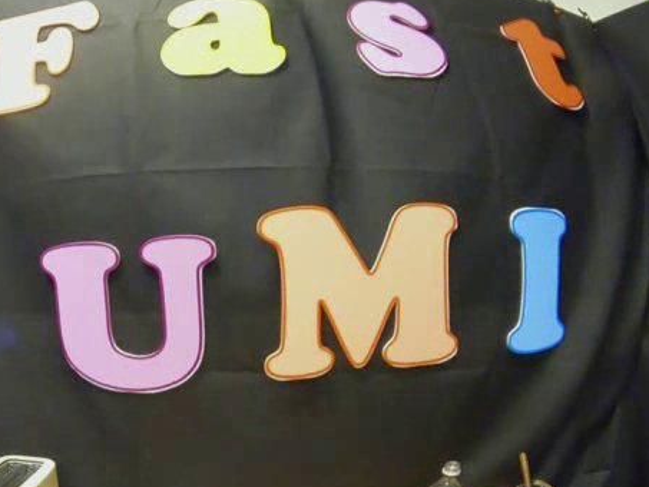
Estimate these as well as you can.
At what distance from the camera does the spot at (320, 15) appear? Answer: 85.1cm
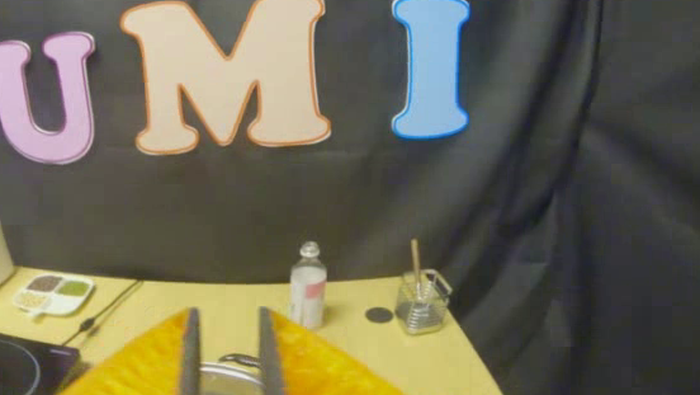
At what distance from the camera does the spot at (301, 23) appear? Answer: 67.9cm
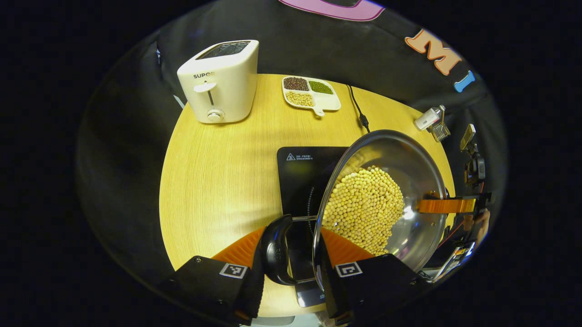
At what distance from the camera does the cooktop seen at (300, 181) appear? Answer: 20.4cm
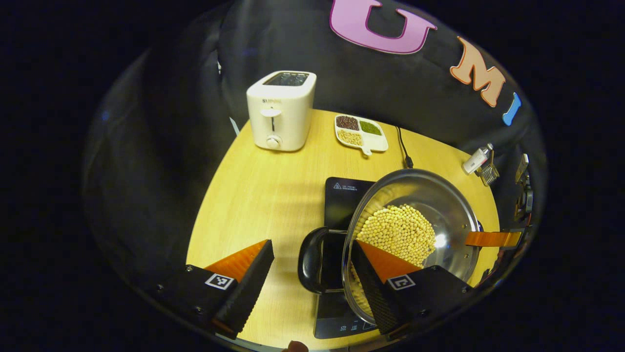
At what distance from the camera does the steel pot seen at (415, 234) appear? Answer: 18.8cm
